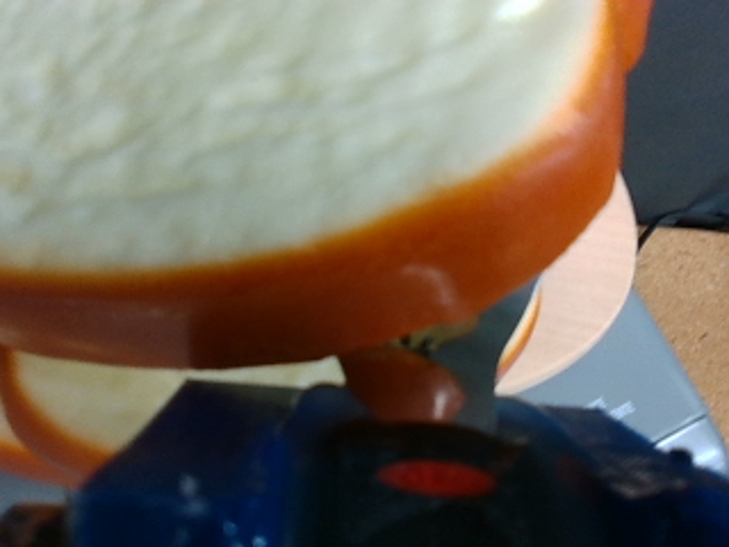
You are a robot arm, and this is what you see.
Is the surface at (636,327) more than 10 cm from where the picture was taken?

Yes

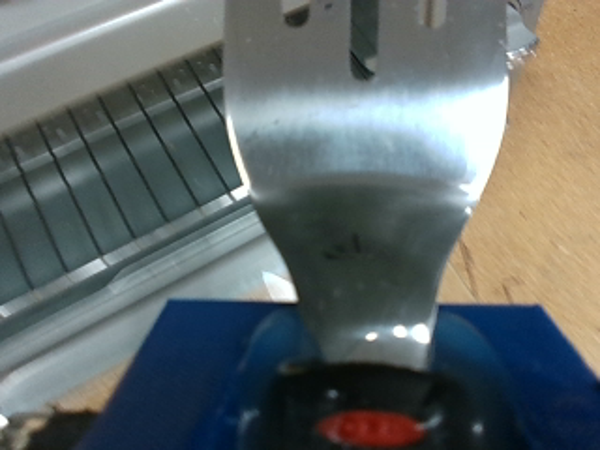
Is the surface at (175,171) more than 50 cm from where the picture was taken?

No

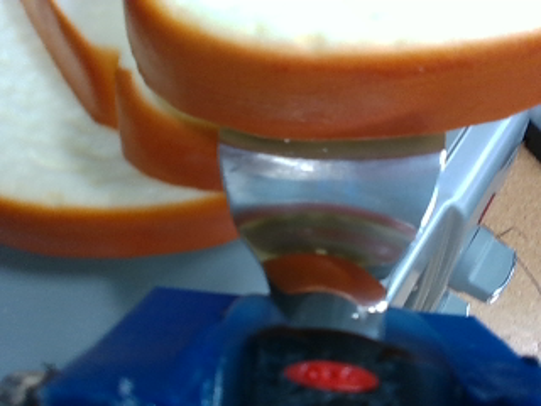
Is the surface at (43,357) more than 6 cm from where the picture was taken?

Yes

